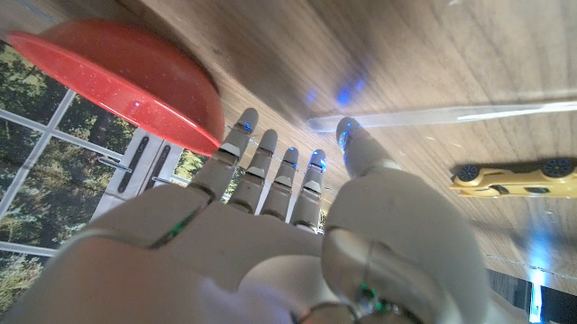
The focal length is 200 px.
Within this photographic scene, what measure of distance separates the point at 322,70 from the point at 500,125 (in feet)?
0.354

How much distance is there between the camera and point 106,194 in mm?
421

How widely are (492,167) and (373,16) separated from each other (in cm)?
14.6

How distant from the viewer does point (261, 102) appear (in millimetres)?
198

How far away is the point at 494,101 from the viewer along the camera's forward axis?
0.343ft

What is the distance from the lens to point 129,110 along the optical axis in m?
0.224

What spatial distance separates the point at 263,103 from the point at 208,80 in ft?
0.170

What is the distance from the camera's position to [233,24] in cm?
12.4

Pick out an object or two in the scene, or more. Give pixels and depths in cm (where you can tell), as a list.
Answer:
- clear pipette [451,114]
- bowl [126,73]: 11.9 cm
- toy car [514,175]: 13.7 cm

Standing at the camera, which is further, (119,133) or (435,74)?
(119,133)

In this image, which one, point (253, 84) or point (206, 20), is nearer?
point (206, 20)

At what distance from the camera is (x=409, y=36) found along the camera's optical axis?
91 millimetres

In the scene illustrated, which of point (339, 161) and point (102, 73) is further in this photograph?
point (339, 161)

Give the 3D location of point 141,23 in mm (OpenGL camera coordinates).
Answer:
(-118, 106, -159)

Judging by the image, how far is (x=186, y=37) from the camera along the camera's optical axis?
0.152 meters

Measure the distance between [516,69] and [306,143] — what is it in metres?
0.180

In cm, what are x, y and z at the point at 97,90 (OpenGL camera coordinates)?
(-19.0, 7.1, -19.7)

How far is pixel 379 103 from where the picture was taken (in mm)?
138
